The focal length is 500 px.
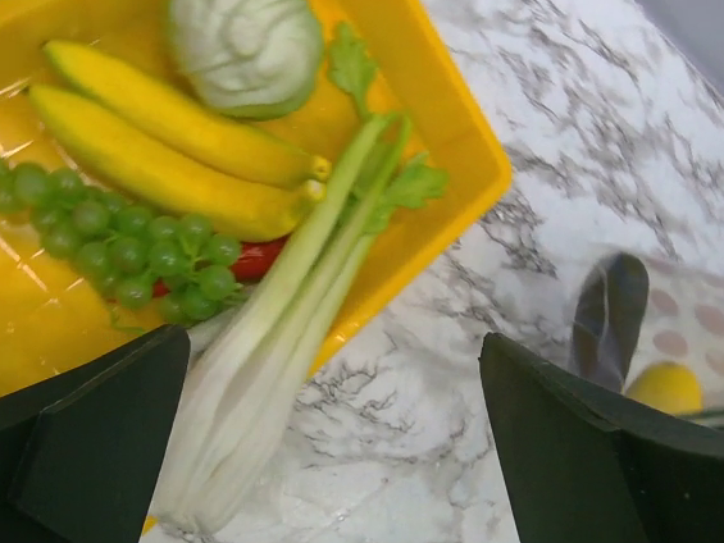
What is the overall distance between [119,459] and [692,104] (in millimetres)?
717

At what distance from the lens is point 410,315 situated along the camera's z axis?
0.409 m

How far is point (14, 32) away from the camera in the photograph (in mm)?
242

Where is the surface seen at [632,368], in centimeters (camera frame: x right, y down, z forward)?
(21.3, 7.6, 39.6)

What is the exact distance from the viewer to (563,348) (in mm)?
493

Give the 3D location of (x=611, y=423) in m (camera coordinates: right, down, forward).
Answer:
(0.041, 0.025, 0.081)

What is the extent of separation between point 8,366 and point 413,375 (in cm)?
27.7

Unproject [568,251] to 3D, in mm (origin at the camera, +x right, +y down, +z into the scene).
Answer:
(204, -19, 499)

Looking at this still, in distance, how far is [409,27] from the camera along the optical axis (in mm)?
352

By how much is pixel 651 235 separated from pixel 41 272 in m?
0.583

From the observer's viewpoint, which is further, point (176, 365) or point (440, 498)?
point (440, 498)

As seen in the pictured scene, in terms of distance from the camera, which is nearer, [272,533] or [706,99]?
[272,533]

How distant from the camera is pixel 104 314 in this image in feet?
0.975

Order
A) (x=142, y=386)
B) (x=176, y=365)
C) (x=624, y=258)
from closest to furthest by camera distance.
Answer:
(x=142, y=386) → (x=176, y=365) → (x=624, y=258)

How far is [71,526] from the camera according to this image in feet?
0.286

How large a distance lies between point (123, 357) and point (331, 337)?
196mm

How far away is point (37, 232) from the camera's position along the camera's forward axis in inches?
10.60

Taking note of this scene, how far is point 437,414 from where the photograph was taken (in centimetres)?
41.9

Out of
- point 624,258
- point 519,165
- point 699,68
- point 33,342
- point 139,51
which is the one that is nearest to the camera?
point 33,342

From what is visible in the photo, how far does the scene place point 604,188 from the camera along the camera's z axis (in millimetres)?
528

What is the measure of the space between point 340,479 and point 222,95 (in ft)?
0.915

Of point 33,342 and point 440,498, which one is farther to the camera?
point 440,498

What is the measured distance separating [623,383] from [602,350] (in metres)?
0.030
